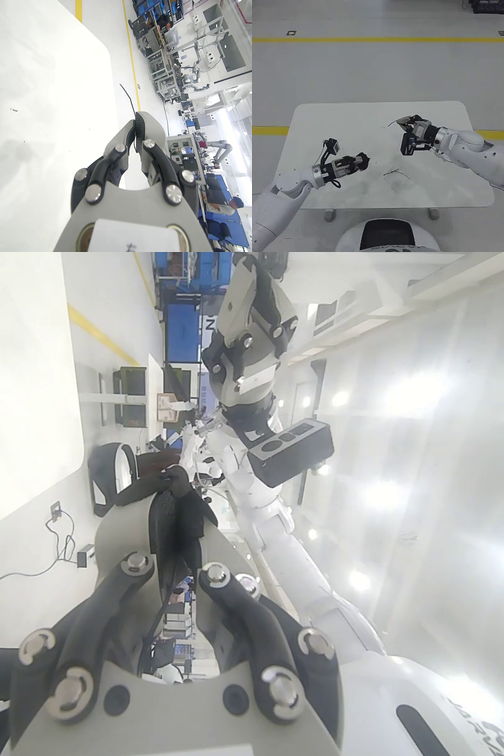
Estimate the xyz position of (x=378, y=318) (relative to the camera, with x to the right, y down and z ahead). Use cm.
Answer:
(191.3, -302.4, 515.8)

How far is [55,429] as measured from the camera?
1.430ft

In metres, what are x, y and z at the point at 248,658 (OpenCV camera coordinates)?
(-0.002, 0.038, 0.070)

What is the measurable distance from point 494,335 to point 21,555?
5797 mm

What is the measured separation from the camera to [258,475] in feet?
0.839

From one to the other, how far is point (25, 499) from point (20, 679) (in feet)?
1.398

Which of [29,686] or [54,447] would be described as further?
[54,447]

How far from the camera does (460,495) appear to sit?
458.7cm

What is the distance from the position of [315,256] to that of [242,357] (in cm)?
579.8

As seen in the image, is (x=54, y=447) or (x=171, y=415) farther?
(x=171, y=415)

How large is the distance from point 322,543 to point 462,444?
102.11 inches

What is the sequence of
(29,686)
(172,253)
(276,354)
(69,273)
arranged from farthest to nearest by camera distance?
1. (172,253)
2. (69,273)
3. (276,354)
4. (29,686)

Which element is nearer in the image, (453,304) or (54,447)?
(54,447)

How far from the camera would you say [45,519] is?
140.4cm

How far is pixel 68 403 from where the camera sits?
0.483 m

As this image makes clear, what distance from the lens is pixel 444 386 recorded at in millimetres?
4788

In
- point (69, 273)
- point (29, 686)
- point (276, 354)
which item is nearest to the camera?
point (29, 686)

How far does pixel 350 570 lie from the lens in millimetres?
5510

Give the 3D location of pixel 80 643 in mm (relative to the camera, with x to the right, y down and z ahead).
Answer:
(-42, 34, 59)

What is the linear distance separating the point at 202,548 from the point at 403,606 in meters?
5.579

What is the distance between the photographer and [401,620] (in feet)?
16.321

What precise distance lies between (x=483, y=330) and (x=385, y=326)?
4.662 ft

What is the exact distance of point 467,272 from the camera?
4.392m
